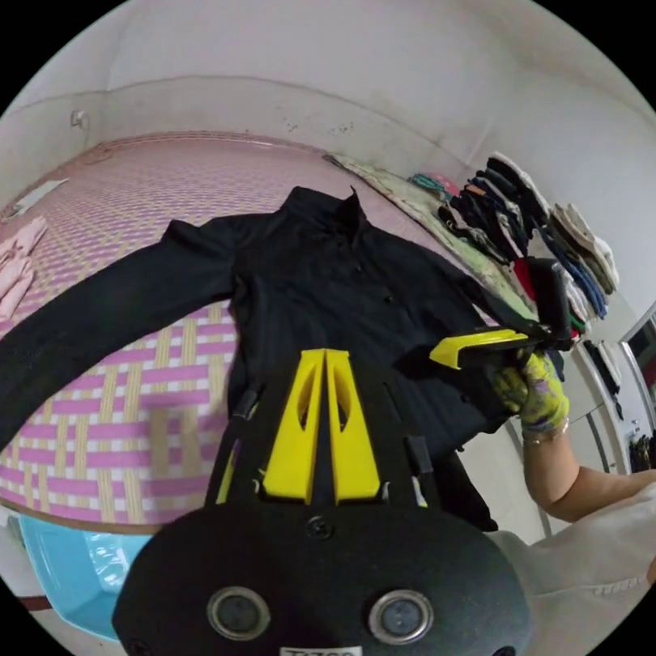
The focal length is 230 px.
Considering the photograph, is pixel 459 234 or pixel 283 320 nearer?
pixel 283 320

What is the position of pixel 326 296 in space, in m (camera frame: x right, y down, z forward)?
(-0.002, -0.039, 0.278)

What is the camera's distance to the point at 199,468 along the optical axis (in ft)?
0.437

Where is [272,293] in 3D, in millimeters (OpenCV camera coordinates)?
(-60, -38, 243)

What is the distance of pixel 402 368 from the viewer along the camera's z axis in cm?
24.8

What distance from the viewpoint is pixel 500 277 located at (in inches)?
23.42

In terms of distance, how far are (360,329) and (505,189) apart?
0.884m

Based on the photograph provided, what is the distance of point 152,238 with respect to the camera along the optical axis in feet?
0.942

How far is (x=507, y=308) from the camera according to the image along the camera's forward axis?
46.8 centimetres

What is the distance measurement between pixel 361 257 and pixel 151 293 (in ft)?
1.008

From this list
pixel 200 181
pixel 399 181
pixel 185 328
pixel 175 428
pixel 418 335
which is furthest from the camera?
pixel 399 181

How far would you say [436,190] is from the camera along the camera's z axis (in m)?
1.440

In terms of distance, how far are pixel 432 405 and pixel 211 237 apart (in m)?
0.360

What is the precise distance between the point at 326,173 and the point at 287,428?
1151 millimetres

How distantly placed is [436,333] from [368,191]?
0.876 metres

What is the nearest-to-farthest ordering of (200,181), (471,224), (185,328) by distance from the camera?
(185,328), (200,181), (471,224)

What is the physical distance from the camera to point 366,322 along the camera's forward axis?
0.900 ft

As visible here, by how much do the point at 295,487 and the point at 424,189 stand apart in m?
1.950

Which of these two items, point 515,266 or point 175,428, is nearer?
point 175,428

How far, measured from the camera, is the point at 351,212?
1.417ft

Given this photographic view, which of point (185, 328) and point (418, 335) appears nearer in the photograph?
point (185, 328)

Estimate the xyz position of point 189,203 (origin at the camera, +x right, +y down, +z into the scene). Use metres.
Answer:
(-0.291, -0.270, 0.398)

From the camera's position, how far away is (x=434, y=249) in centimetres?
63.3
